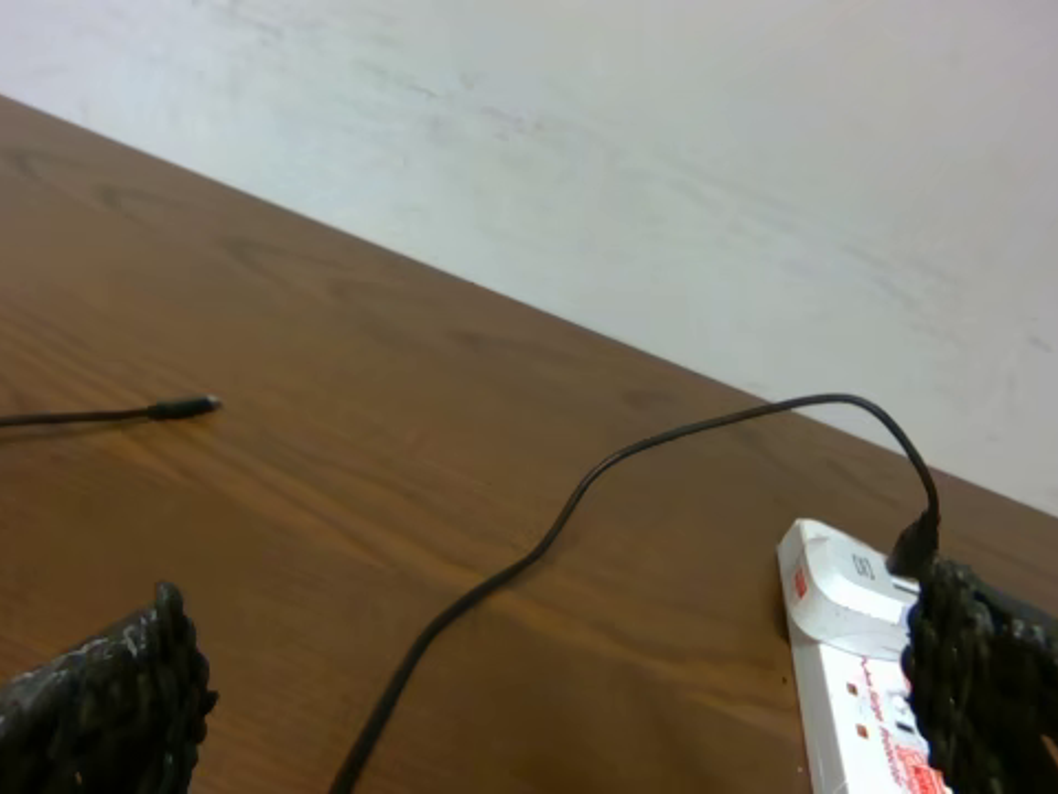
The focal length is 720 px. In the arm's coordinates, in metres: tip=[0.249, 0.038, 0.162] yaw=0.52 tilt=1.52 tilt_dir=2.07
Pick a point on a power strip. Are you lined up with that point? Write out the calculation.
Power strip: at (845, 603)
Spot straight below the gripper: below the image
Offset right in the image: about 0.180 m
Offset up in the image: about 0.173 m
Image right, in the arm's axes = (cos(yaw), sin(yaw)) = (cos(0.52), sin(0.52)) = (0.868, 0.497)
Image up, in the arm's axes = (-sin(yaw), cos(yaw)) = (-0.497, 0.868)
Move = offset right * image right + offset up * image up = 0.180 * (0.868, 0.497) + 0.173 * (-0.497, 0.868) = (0.070, 0.240) m
Target = tip + move = (0.249, 0.038) + (0.070, 0.240) = (0.319, 0.278) m
Length of the move = sqrt(0.070^2 + 0.240^2) = 0.250 m
Lined up (within 0.02 m)? 0.250 >= 0.02, so no
